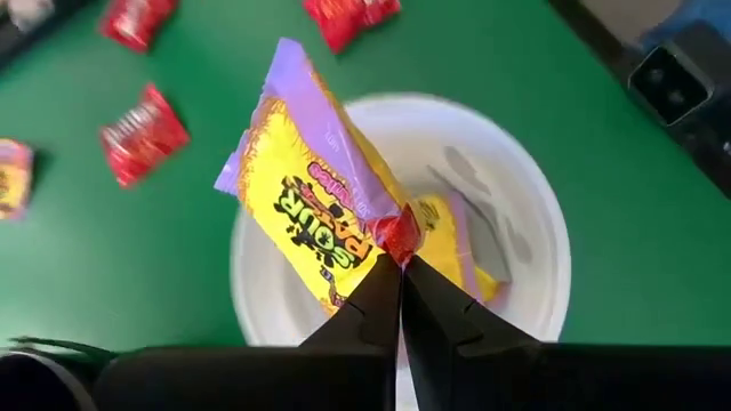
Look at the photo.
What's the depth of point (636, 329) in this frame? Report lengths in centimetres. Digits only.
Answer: 22.8
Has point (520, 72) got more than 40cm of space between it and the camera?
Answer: No
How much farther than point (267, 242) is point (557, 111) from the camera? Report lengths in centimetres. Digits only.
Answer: 6.7
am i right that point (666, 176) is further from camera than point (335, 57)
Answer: No
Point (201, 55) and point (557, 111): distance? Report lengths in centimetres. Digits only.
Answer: 32.4
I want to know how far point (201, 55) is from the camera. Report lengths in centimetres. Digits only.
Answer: 35.9
